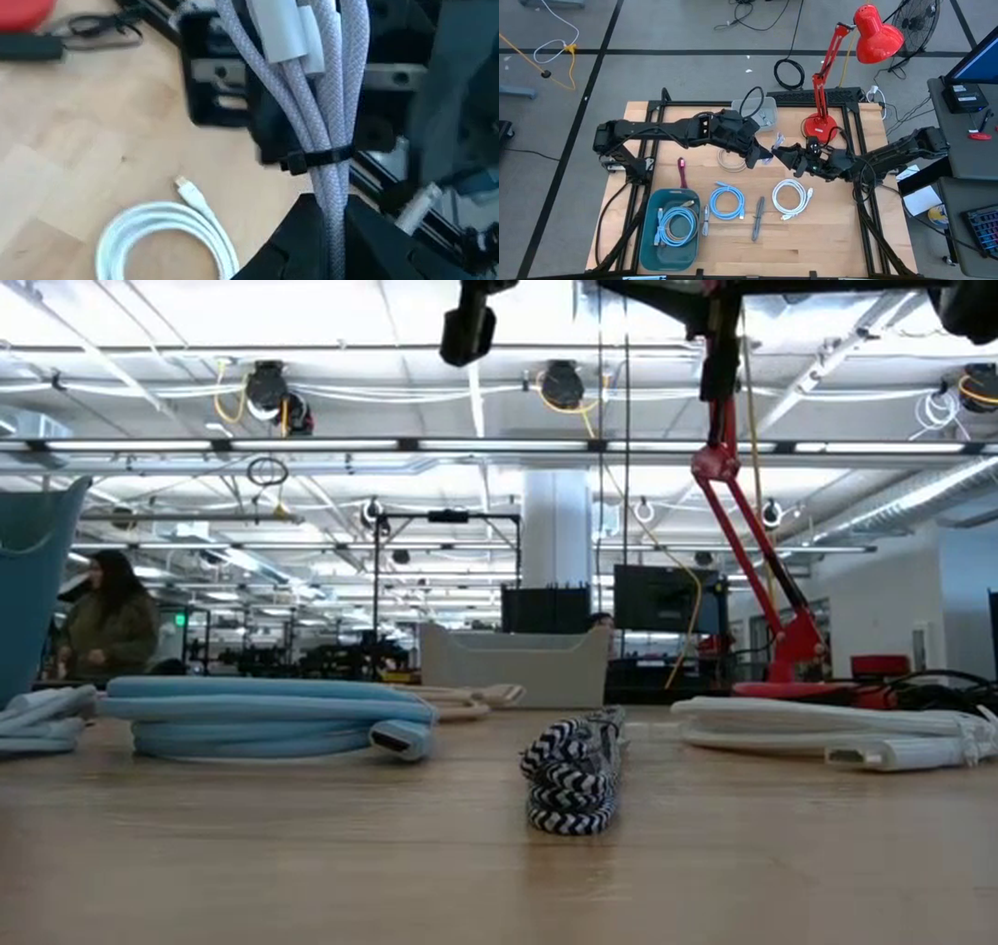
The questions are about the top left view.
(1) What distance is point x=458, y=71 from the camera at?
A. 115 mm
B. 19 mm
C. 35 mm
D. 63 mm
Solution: A
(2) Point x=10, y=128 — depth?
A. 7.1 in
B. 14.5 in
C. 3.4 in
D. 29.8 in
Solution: B
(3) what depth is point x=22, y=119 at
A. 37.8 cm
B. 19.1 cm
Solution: A
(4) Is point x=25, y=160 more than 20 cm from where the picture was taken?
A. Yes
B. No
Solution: A
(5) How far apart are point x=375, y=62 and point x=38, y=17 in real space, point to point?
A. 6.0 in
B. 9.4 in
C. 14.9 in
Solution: C
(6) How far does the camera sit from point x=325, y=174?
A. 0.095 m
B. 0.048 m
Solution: A
